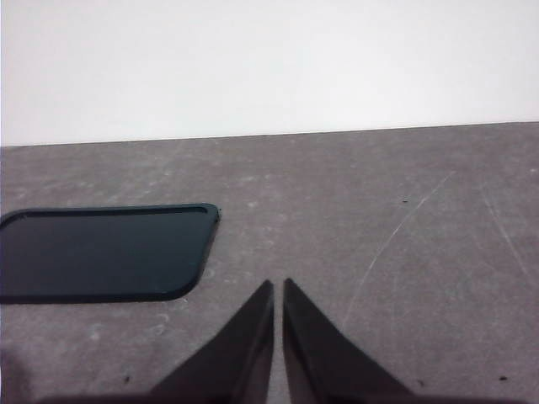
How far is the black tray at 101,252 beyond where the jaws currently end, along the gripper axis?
9.6 inches.
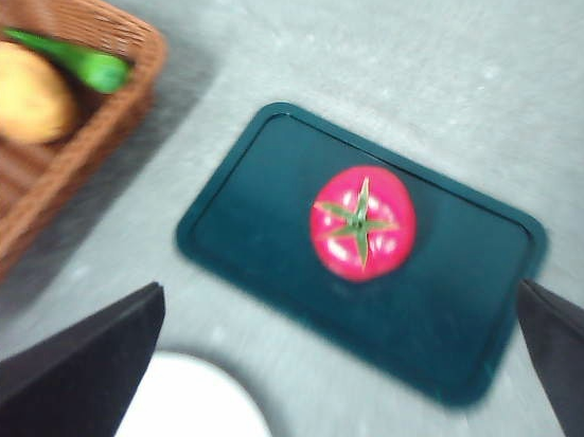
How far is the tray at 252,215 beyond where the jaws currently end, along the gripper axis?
9.9 inches.
